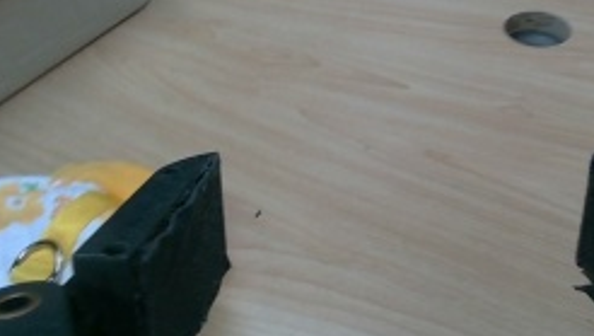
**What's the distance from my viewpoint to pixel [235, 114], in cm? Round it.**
roughly 36 centimeters

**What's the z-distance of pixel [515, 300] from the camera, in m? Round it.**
roughly 0.24 meters

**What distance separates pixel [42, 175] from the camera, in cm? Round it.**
roughly 35 centimeters

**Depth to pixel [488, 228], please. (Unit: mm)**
roughly 268 millimeters

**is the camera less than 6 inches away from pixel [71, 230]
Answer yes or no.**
no

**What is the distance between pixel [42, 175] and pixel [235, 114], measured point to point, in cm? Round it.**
roughly 13 centimeters

